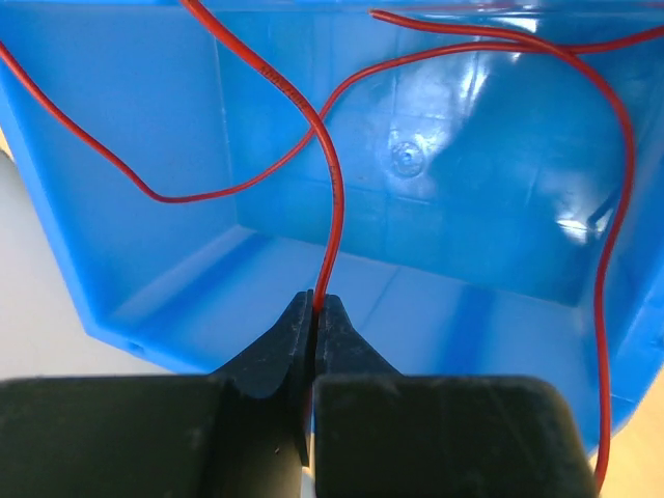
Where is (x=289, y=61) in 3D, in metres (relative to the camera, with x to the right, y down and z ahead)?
(-0.022, -0.096, 0.201)

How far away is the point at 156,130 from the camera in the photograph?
0.191 metres

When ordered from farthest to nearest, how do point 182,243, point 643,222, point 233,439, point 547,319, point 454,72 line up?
1. point 182,243
2. point 547,319
3. point 454,72
4. point 643,222
5. point 233,439

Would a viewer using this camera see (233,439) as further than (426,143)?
No

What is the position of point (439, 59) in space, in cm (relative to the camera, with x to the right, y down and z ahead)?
(4.5, -8.4, 17.3)

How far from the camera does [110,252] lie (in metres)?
0.187

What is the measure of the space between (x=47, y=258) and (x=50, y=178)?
0.951 ft

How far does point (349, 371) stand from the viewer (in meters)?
0.077

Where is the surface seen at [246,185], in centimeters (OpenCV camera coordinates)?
(-5.4, -4.3, 24.9)

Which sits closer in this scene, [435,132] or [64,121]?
[64,121]

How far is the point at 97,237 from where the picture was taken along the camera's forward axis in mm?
179

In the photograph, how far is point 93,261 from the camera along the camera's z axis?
0.592 feet

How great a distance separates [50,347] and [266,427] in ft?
1.302

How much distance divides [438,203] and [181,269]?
0.144 meters

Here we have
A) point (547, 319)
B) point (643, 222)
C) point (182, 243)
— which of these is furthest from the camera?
point (182, 243)

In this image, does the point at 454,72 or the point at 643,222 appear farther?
the point at 454,72

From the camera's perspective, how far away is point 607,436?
5.77 inches

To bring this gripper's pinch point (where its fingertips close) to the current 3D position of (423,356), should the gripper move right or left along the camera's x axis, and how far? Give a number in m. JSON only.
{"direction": "right", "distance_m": 0.045}

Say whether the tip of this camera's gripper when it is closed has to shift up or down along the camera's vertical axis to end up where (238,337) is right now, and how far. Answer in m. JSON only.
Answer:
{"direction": "down", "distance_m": 0.021}

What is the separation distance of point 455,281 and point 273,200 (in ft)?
0.382

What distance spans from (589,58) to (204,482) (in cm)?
18.4

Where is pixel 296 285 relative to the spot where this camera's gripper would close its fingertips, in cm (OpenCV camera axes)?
(-1.5, 0.0, 6.6)

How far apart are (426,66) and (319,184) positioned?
83mm

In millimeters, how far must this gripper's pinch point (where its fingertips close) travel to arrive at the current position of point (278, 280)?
74

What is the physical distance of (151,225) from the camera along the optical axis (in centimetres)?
20.4

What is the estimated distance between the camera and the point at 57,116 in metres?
0.148

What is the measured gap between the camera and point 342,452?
3.0 cm
